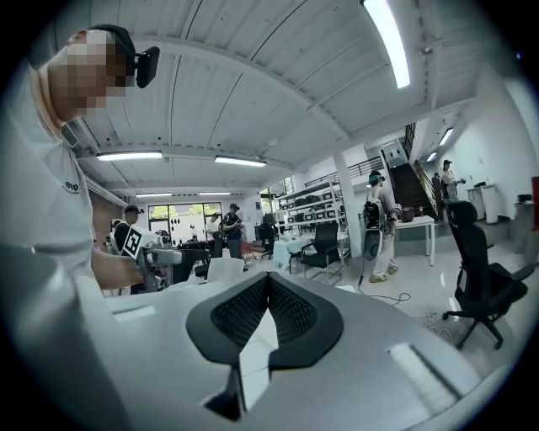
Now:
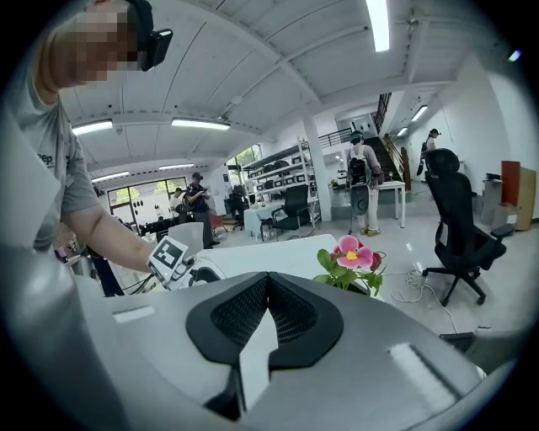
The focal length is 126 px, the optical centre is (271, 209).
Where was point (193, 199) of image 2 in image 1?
[229, 228]
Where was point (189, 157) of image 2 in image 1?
[227, 186]
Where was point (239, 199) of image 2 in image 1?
[270, 229]
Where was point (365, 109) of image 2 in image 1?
[393, 134]
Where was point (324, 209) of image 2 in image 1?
[354, 244]
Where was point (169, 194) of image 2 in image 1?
[205, 216]
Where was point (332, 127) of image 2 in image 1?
[362, 157]
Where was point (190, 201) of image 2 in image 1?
[226, 229]
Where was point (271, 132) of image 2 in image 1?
[303, 166]
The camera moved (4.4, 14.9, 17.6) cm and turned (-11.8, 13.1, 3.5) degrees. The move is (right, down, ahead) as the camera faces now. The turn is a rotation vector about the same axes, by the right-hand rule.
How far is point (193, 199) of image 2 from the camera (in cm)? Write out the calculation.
Match in image 1: (229, 228)
Lens distortion: too large to triangulate
Depth by eye ≈ 236.0 cm
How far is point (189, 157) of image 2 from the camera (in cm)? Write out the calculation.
Match in image 1: (227, 186)
Lens distortion: too large to triangulate
Depth by eye ≈ 371.9 cm
